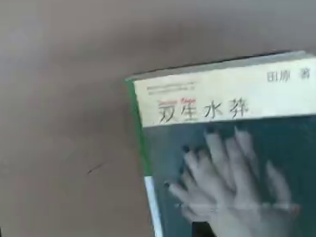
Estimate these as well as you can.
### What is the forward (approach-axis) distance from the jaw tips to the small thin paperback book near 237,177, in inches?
6.7 in

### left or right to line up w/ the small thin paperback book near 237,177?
right

